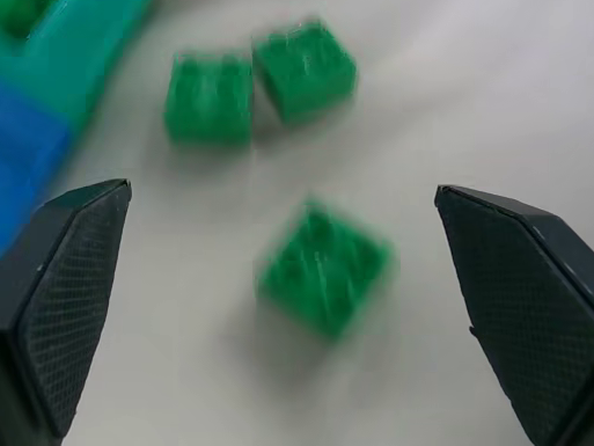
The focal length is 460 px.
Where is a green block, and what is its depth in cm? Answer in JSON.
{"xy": [307, 72], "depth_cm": 17.1}
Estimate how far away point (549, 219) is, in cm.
7.4
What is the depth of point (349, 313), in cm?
12.6
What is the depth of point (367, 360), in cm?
12.4
